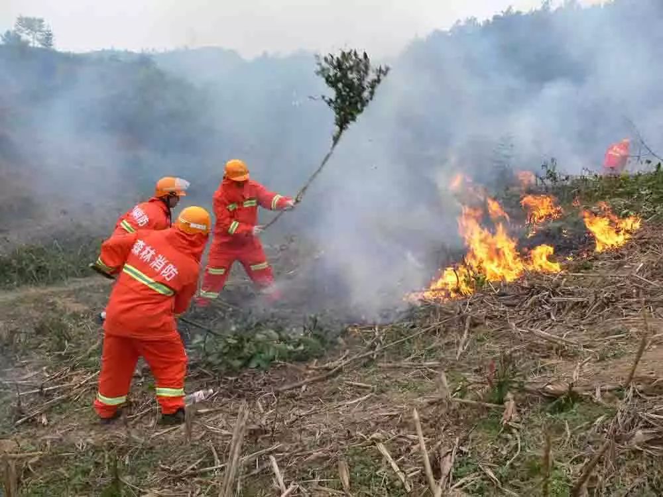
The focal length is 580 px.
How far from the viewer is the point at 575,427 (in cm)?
330

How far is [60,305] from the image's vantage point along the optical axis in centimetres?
691

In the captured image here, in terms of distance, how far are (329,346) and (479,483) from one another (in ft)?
7.74

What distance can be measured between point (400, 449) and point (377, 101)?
11832mm

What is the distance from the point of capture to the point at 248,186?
6.67 m

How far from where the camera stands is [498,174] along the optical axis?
11.3 m

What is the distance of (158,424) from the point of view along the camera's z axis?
13.7 ft

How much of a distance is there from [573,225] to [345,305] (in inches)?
129

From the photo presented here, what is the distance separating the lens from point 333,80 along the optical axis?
18.9ft

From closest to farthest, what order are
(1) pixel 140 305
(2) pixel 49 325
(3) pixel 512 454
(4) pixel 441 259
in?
(3) pixel 512 454
(1) pixel 140 305
(2) pixel 49 325
(4) pixel 441 259

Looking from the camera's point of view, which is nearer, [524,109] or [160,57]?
[524,109]

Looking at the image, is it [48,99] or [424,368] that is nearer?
[424,368]

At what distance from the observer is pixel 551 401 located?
360 centimetres

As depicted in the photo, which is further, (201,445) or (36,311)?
(36,311)

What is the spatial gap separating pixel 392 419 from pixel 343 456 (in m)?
0.47

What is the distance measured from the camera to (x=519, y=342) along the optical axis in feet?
15.1

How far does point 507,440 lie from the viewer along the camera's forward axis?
10.9 feet

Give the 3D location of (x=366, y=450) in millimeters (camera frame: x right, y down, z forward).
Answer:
(206, 1196, 3406)

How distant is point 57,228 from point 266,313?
5.53 m

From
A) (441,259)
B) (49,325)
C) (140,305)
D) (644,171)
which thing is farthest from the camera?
(644,171)

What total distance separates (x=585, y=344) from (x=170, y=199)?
3.80 meters

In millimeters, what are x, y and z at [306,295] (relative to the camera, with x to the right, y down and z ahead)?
(-294, 560, 6789)

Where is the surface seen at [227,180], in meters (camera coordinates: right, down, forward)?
(-1.18, -0.77, 6.53)
